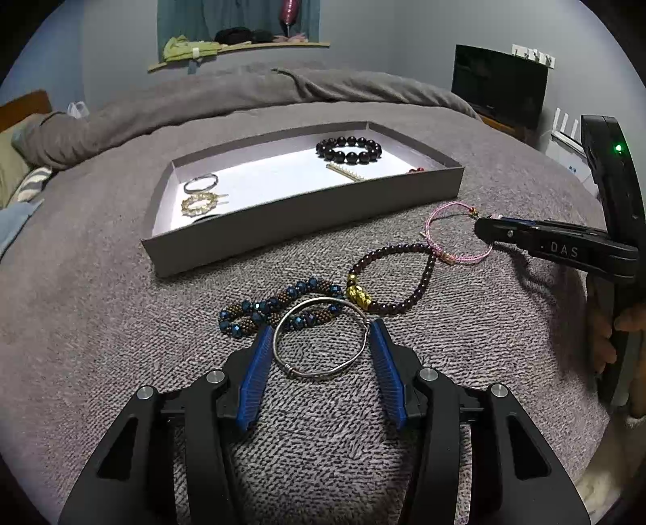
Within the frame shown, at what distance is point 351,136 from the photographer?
322 millimetres

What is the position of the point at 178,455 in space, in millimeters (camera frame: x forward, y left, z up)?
(67, 60, -78)

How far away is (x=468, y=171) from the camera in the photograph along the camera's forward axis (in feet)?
0.914

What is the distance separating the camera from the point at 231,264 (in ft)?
0.539

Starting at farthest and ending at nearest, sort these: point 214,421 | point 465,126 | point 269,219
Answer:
point 465,126 → point 269,219 → point 214,421

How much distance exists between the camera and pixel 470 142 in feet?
1.341

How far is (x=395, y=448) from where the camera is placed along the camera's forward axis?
0.250 feet

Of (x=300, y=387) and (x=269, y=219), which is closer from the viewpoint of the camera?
(x=300, y=387)

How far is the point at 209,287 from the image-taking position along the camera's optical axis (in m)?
0.149

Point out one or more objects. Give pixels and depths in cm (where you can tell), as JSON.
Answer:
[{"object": "grey bedspread", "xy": [121, 323], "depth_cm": 12.3}, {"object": "silver bangle", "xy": [321, 338]}, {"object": "bright white tray", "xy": [307, 210], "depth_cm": 16.9}]

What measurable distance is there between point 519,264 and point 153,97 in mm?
1005

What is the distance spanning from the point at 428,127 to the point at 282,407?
1.934 ft

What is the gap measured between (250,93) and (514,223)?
726 mm

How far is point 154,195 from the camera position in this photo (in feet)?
0.606

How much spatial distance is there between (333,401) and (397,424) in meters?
0.039

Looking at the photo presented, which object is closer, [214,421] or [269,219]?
[214,421]

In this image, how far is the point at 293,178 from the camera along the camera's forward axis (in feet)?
0.846

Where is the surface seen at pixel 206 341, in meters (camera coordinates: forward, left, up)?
(0.119, 0.062, -0.040)
